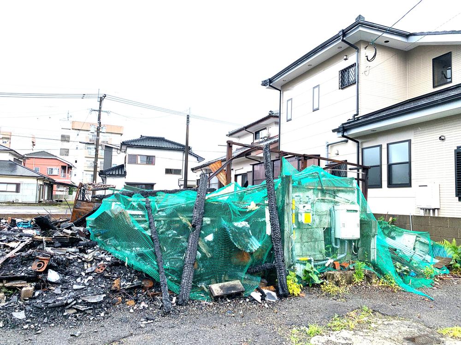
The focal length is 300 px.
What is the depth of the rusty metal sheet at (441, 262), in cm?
610.9
